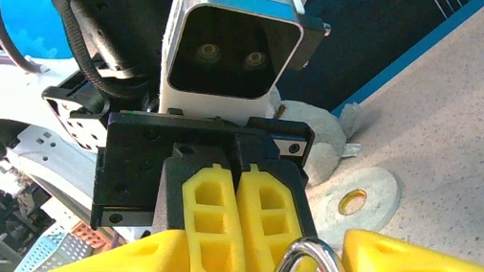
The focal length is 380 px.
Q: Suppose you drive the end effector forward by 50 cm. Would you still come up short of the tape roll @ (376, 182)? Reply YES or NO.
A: NO
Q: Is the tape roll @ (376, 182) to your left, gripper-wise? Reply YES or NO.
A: NO
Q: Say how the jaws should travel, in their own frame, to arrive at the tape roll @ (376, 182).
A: 14.5 cm right, 22.0 cm down, 31.6 cm forward
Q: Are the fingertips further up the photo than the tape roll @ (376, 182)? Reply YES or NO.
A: NO
